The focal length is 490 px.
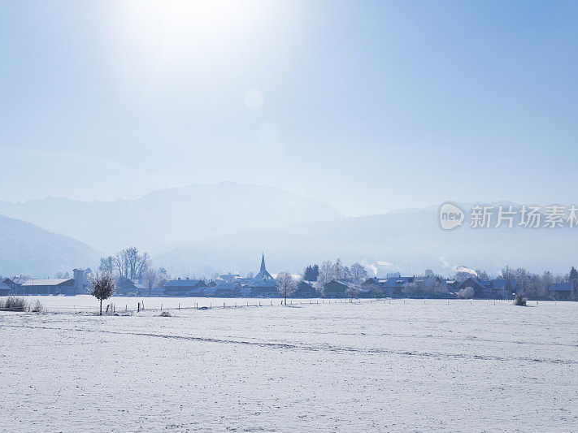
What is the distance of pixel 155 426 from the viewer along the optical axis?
14.3 metres

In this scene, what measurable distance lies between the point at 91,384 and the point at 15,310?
193ft

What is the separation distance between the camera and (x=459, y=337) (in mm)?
37855

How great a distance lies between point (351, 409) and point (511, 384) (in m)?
8.36

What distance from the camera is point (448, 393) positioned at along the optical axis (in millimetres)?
18682

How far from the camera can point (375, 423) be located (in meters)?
14.7

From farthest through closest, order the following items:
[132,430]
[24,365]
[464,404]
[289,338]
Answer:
[289,338]
[24,365]
[464,404]
[132,430]

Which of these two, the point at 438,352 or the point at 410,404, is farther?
the point at 438,352

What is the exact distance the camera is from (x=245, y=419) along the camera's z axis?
15.1 meters

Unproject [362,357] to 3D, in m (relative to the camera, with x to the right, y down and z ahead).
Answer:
(4.16, 8.02, 27.57)

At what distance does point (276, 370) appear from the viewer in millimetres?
23533

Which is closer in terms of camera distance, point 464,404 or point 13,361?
point 464,404

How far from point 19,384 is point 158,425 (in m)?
8.85

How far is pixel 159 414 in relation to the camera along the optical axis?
15.6 meters

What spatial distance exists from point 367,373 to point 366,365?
7.46ft

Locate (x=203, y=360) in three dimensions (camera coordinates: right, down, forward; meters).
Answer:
(-4.63, 7.85, 26.46)

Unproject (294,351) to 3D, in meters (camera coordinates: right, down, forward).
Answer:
(0.35, 8.32, 29.85)

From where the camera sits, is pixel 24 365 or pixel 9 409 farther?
pixel 24 365

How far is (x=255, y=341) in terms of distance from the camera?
34.8 metres

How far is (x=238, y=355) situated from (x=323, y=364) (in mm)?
5611

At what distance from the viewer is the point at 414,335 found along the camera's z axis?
38990 millimetres

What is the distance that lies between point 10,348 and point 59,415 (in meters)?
18.4

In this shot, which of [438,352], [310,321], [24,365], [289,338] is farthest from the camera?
[310,321]
